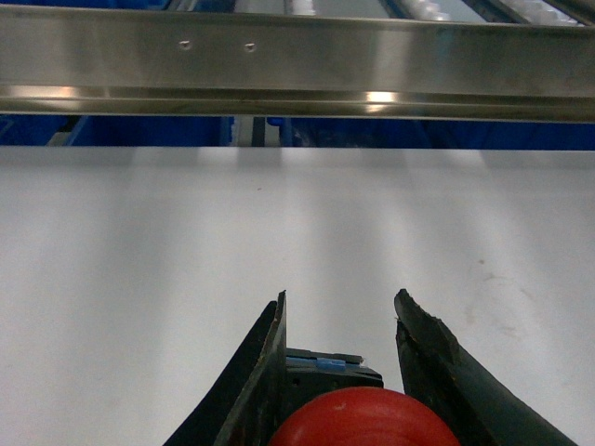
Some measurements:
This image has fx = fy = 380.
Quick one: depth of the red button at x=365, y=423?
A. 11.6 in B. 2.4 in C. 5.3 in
B

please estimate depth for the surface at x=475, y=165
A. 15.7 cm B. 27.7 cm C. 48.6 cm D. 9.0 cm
C

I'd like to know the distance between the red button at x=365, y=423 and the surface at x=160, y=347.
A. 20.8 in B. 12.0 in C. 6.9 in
B

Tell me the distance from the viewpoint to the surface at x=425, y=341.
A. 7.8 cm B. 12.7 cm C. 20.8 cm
A

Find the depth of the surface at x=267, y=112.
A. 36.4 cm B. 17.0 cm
A

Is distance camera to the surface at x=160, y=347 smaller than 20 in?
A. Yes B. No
A

